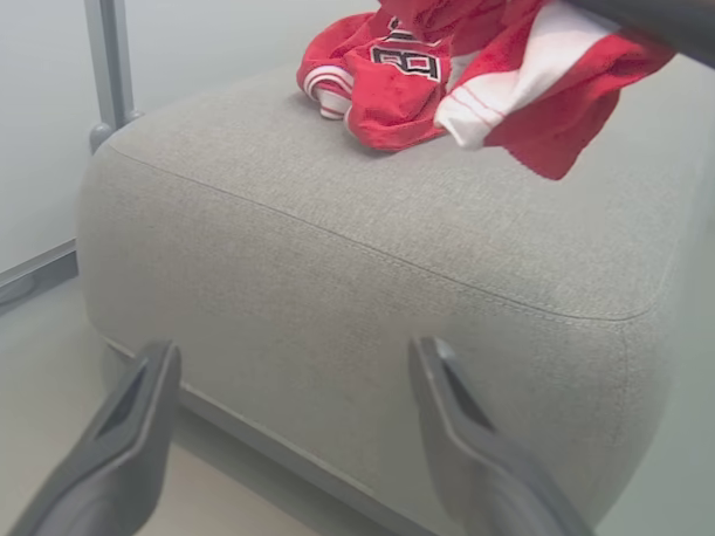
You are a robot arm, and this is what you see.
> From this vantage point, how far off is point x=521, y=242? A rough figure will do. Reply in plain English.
Point x=521, y=242 lies at roughly 388 millimeters from the camera.
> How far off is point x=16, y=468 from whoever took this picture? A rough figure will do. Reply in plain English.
In camera coordinates, point x=16, y=468 has a depth of 548 millimeters.
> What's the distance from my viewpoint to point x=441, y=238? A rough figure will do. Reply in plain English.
The camera sees point x=441, y=238 at a depth of 391 millimeters.
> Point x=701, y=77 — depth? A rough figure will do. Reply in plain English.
Point x=701, y=77 appears at a camera distance of 825 millimeters.
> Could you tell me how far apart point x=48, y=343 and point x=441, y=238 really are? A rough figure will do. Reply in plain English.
Between point x=48, y=343 and point x=441, y=238, the distance is 559 millimeters.
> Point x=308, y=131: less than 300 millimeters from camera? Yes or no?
No.
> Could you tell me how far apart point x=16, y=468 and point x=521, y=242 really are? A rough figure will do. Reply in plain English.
Taking depth into account, point x=16, y=468 and point x=521, y=242 are 531 millimeters apart.
